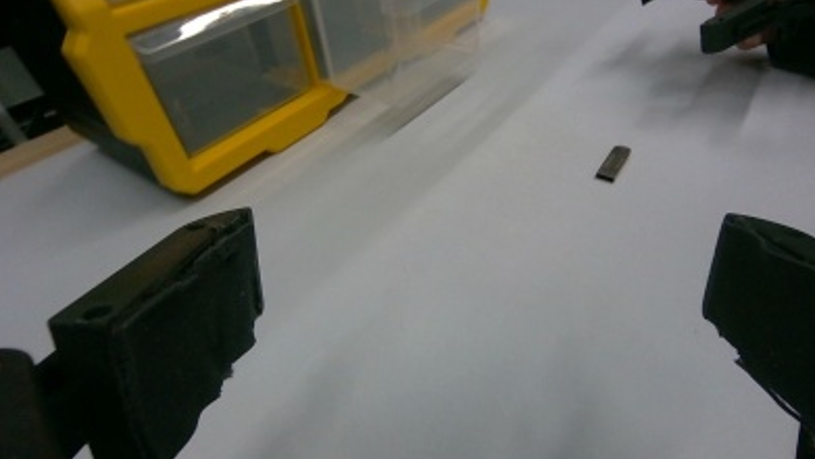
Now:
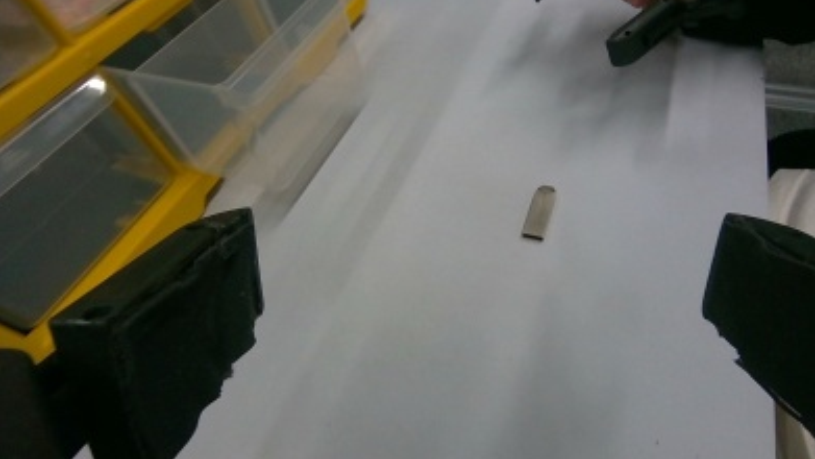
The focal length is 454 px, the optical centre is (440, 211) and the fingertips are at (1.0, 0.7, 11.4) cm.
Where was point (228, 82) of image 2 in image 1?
out of view
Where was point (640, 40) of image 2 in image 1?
[731, 29]
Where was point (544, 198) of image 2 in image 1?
[620, 153]
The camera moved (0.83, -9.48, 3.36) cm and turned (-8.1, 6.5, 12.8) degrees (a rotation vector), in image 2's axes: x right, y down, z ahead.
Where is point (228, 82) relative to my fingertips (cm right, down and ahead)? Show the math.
Match in image 1: out of view, so can't triangulate
Depth by eye ≈ 21.6 cm
Right of the camera = (x − centre x) × depth ÷ focal length = (228 − 440) × 21.6 ÷ 454 = -10.1 cm
Down from the camera = (y − centre y) × depth ÷ focal length = (82 − 211) × 21.6 ÷ 454 = -6.1 cm
Offset = (right, down, depth) − fingertips = (-10.1, -6.1, 21.6) − (1.0, 0.7, 11.4) = (-11.1, -6.8, 10.2) cm
Between the fingers? no
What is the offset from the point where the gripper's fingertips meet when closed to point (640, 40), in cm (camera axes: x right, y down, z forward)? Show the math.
Match in image 1: (731, 29)
Lens distortion: small
With the camera's turn undone = (731, 29) rotated by (8.1, -6.5, -12.8) degrees = (628, -93)
Disparity in y = -93 − 40 = -133 px
Pixels from centre = -93 − 211 = -304 px
Depth = (focal length × move down − pixels from centre × move ahead) ÷ disparity = (454 × (-9.48) − (-304) × 3.36) ÷ (-133) = (-4303.92 − (-1021.44)) ÷ (-133) = -3282.48 ÷ (-133) = 24.7 cm
Right of the camera ≈ 11.0 cm
Down from the camera ≈ -9.4 cm
Offset = (right, down, depth) − fingertips = (11.0, -9.4, 24.7) − (1.0, 0.7, 11.4) = (10.0, -10.1, 13.3) cm
Between the fingers? no
